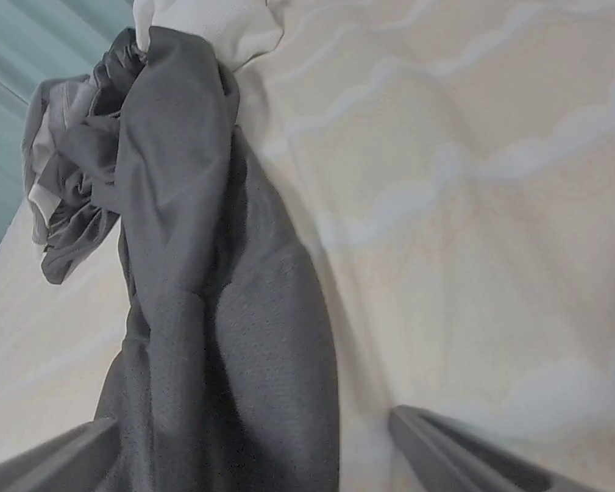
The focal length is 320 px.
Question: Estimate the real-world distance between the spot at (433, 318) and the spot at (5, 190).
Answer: 265.7 centimetres.

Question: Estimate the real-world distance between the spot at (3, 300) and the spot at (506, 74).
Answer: 79.2 centimetres.

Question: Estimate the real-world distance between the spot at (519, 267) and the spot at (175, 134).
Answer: 19.2 centimetres.

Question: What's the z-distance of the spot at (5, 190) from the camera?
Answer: 159.2 centimetres.

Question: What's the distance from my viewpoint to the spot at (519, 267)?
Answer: 8.4 centimetres.

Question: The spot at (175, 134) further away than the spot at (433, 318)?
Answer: Yes.

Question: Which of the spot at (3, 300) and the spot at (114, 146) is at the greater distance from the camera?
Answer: The spot at (3, 300).

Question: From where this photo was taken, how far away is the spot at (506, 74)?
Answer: 12.3 centimetres.

